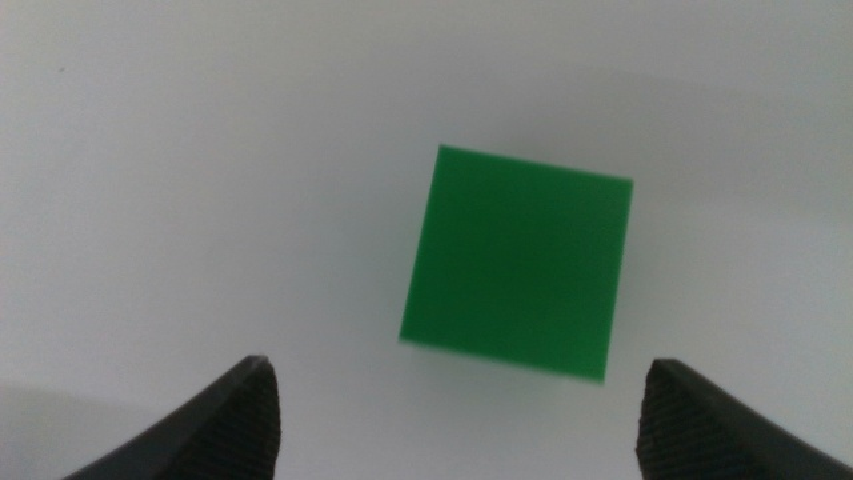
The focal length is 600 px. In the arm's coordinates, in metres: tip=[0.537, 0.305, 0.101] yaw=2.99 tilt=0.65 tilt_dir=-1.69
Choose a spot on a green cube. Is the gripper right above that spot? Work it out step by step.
Green cube: pixel (511, 302)
Spot straight below the gripper: (451, 414)
Gap right in the image ~ 0.016 m
Gap up in the image ~ 0.027 m
Image right, in the arm's axes = (cos(yaw), sin(yaw)) = (cos(2.99), sin(2.99)) = (-0.989, 0.151)
Image up, in the arm's axes = (-sin(yaw), cos(yaw)) = (-0.151, -0.989)
Move = gap right * image right + gap up * image up = 0.016 * (-0.989, 0.151) + 0.027 * (-0.151, -0.989) = (-0.020, -0.024) m
Goal = tip + move = (0.537, 0.305) + (-0.020, -0.024) = (0.517, 0.281) m
Length of the move = sqrt((-0.020)**2 + (-0.024)**2) = 0.031 m
Lined up (within 0.02 m)? 0.031 >= 0.02, so no
